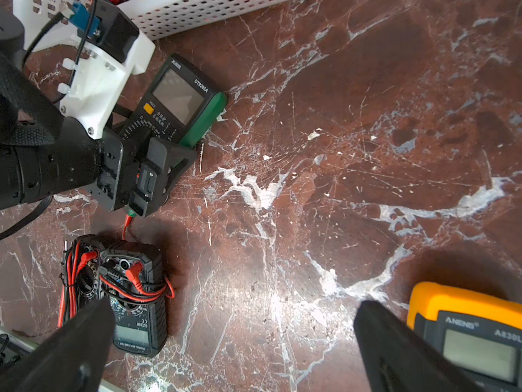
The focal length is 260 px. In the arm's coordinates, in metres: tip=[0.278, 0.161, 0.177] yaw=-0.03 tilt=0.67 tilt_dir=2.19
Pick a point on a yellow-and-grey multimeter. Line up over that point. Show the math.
Yellow-and-grey multimeter: at (484, 331)
Going straight down, the gripper lands at: (310, 228)
Error right in the image ~ 0.115 m
Error up in the image ~ -0.047 m
Image right, in the arm's axes = (cos(yaw), sin(yaw)) = (cos(-0.03), sin(-0.03)) = (1.000, -0.030)
Image up, in the arm's axes = (-sin(yaw), cos(yaw)) = (0.030, 1.000)
Move = error right * image right + error up * image up = 0.115 * (1.000, -0.030) + (-0.047) * (0.030, 1.000) = (0.114, -0.050) m
New position = tip + move = (0.278, 0.161) + (0.114, -0.050) = (0.392, 0.111) m
Length of the move = sqrt(0.114**2 + (-0.050)**2) = 0.124 m
Lined up before moving (within 0.02 m)? 0.124 >= 0.02, so no
